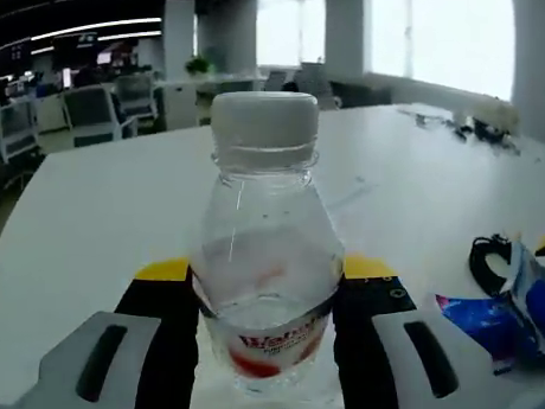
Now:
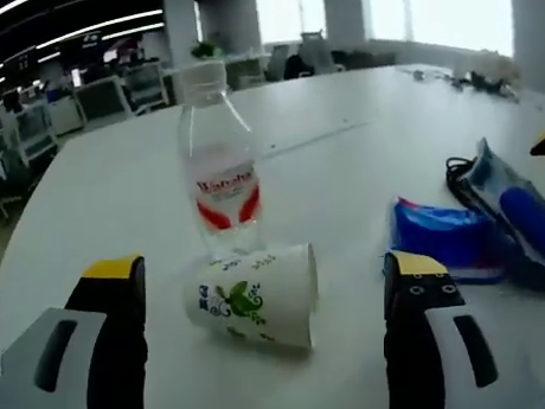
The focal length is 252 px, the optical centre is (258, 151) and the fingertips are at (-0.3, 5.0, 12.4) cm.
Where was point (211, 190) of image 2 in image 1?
[265, 345]
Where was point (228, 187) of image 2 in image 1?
[292, 338]
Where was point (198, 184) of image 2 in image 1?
[241, 338]
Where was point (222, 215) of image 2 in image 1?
[269, 365]
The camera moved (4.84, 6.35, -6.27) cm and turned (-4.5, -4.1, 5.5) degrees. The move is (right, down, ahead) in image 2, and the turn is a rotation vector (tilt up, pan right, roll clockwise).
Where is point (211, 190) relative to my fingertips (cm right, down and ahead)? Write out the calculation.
In image 1: (265, 345)
Lens distortion: too large to triangulate
Depth by eye ≈ 16.0 cm
Right of the camera = (x - centre x) × depth / focal length = (211 - 258) × 16.0 / 252 = -3.0 cm
Down from the camera = (y - centre y) × depth / focal length = (190 - 151) × 16.0 / 252 = 2.5 cm
From the fingertips = (right, down, depth) - fingertips = (-3.0, 2.5, 16.0) - (-0.3, 5.0, 12.4) = (-2.7, -2.5, 3.6) cm
Between the fingers? no
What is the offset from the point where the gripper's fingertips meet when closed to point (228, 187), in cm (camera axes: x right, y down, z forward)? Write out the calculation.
In image 1: (292, 338)
Lens distortion: too large to triangulate
Depth by eye ≈ 16.3 cm
Right of the camera = (x - centre x) × depth / focal length = (228 - 258) × 16.3 / 252 = -1.9 cm
Down from the camera = (y - centre y) × depth / focal length = (187 - 151) × 16.3 / 252 = 2.3 cm
From the fingertips = (right, down, depth) - fingertips = (-1.9, 2.3, 16.3) - (-0.3, 5.0, 12.4) = (-1.6, -2.7, 3.9) cm
Between the fingers? no
